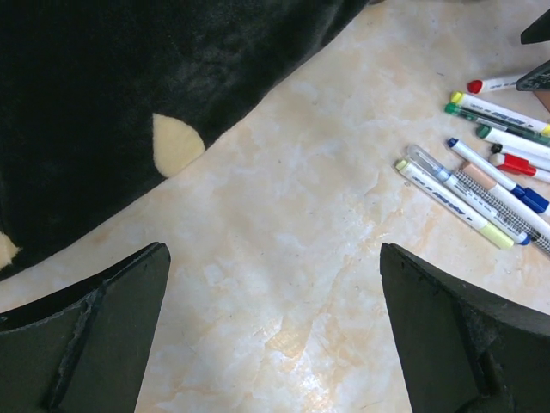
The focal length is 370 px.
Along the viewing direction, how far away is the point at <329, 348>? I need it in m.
0.298 meters.
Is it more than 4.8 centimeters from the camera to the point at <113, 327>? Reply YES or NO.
YES.
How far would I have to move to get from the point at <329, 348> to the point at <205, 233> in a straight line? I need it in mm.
Looks like 135 millimeters.
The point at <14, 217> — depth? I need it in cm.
Depth: 23.0 centimeters.
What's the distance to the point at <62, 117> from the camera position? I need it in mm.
Roughly 198 millimeters from the viewpoint.
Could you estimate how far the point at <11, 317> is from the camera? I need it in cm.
The camera is 7.9 centimeters from the point at <11, 317>.
